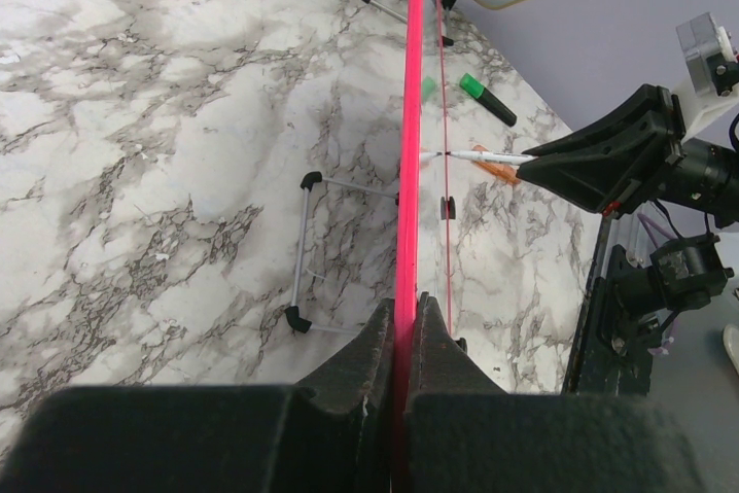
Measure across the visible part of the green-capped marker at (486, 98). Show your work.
True size: about 10.5 cm
Opposite edges: (462, 78), (515, 123)
Size in the image = sqrt((515 - 462)^2 + (123 - 78)^2) = 70 px
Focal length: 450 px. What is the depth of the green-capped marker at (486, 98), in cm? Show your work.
Depth = focal length * true size / size in the image = 450 * 10.5 / 70 = 67.5 cm
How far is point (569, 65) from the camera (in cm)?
76.6
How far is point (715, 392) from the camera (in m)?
0.72
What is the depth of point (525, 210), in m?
0.62
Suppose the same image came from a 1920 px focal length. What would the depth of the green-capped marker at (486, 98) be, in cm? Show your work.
Depth = focal length * true size / size in the image = 1920 * 10.5 / 70 = 288.0 cm
